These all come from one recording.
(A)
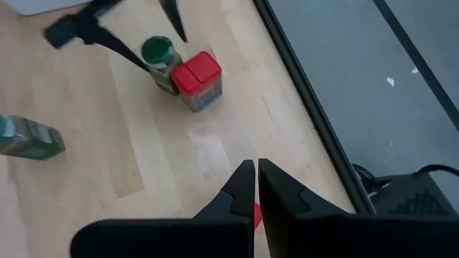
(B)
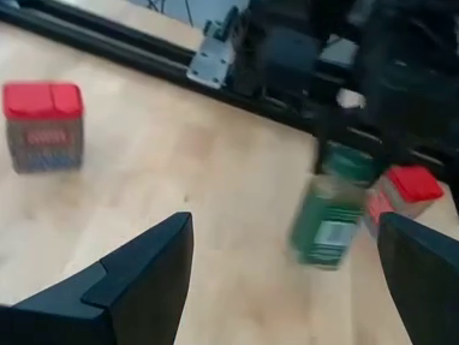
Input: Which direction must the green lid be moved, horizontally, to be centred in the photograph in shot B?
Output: Left
